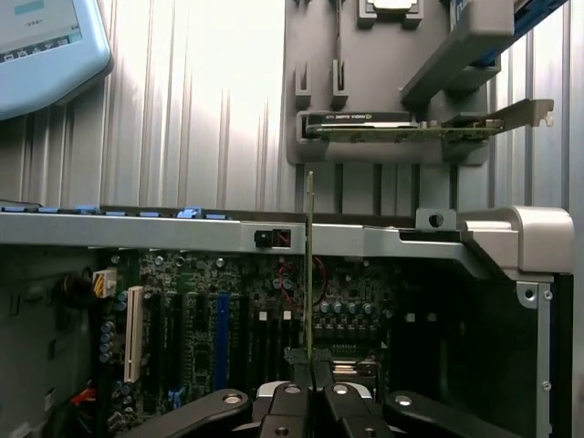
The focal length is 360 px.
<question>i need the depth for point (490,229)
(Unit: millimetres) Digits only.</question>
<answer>206</answer>
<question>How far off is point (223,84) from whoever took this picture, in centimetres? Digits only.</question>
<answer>36.8</answer>
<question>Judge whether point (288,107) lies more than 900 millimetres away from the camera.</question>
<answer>No.</answer>
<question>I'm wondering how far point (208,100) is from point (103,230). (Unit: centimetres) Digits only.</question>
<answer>21.6</answer>
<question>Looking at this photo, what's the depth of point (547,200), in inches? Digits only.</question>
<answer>14.9</answer>
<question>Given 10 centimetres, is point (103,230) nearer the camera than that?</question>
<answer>No.</answer>
